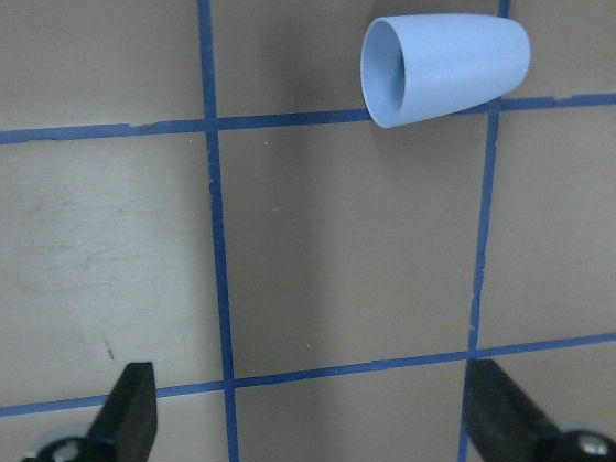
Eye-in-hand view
Query: Ignore everything else; how wide is the cup?
Result: 68 mm
Query: What is the longest measurement of the cup?
Result: 120 mm
Query: distance camera the cup
Result: 348 mm
